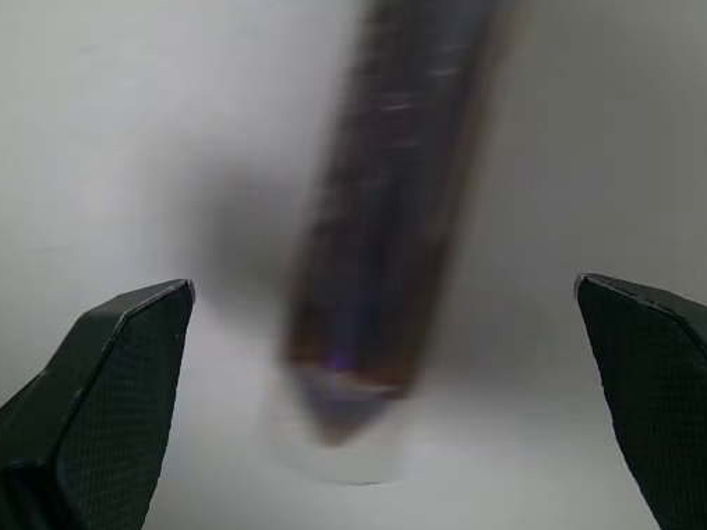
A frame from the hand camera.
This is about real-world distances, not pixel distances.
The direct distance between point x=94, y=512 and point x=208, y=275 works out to 0.059 metres.
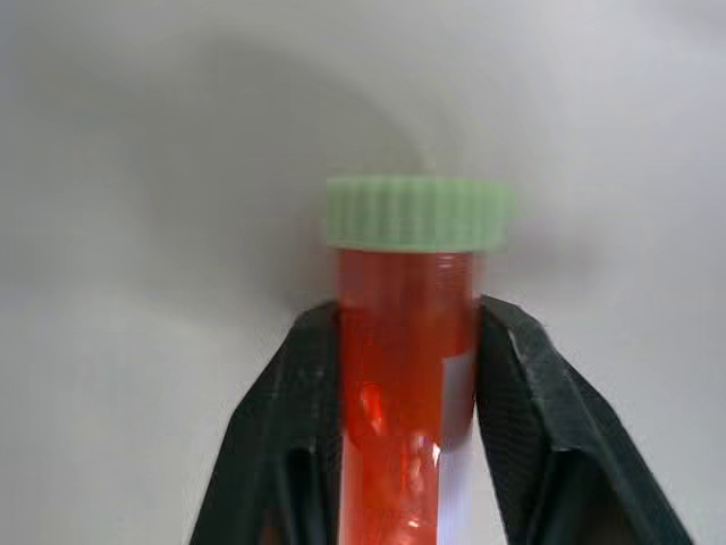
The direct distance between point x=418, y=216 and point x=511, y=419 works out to 0.035 metres.
